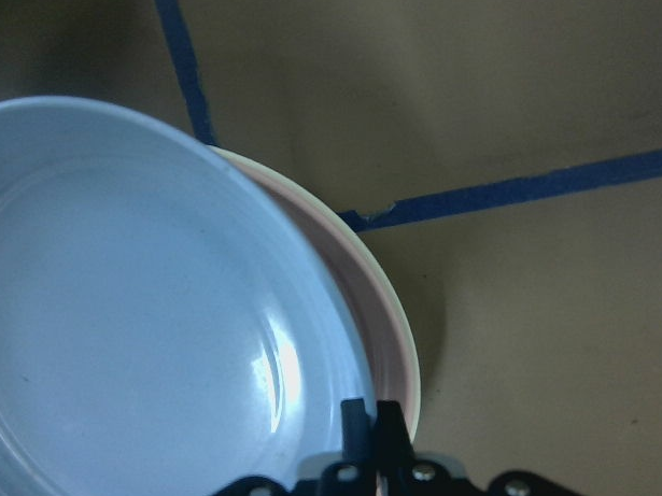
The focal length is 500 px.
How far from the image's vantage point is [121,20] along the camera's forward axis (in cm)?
20.1

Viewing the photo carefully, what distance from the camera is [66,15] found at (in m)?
0.20

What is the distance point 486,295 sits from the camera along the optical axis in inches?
8.11

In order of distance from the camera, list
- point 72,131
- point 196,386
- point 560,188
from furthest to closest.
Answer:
point 196,386, point 560,188, point 72,131

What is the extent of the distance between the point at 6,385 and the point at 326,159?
0.17 metres

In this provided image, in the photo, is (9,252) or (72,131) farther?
(9,252)

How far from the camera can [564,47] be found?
173 mm

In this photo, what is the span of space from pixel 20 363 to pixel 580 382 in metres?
0.24

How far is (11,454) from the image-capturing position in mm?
218

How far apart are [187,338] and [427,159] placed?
0.397 feet

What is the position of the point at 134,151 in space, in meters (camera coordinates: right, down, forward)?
(-0.067, -0.033, 0.171)

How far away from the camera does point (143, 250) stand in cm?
19.7

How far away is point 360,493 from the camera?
10.7 centimetres

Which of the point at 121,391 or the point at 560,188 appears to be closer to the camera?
the point at 560,188

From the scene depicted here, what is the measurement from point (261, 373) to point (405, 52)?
0.14 meters

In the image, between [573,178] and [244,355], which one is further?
[244,355]

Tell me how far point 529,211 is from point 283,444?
0.14 m

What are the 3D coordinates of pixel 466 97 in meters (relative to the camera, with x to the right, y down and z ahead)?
(0.050, -0.056, 0.184)

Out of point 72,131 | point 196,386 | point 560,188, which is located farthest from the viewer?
point 196,386

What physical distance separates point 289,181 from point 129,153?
6.0 centimetres

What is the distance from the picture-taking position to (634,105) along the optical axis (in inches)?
6.85

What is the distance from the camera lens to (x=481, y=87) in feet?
0.60

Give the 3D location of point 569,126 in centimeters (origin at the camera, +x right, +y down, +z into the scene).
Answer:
(8.7, -4.4, 18.0)
